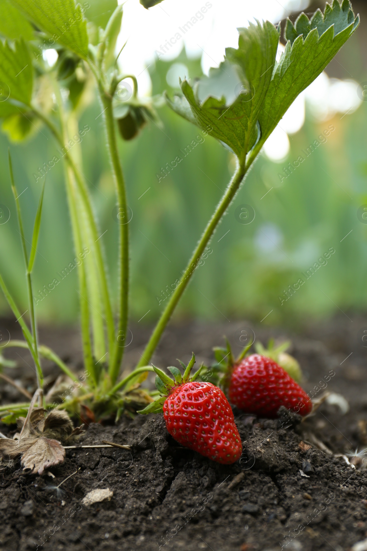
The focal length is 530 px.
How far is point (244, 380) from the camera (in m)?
0.20
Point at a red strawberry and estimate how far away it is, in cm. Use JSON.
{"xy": [197, 416], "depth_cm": 17.2}
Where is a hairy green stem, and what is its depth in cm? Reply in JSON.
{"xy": [121, 241], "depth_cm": 20.4}
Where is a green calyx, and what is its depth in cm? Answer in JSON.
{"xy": [170, 384], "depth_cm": 18.7}
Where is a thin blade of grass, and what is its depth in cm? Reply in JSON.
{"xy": [28, 284], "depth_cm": 18.5}
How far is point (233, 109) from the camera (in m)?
0.17
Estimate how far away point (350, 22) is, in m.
0.17
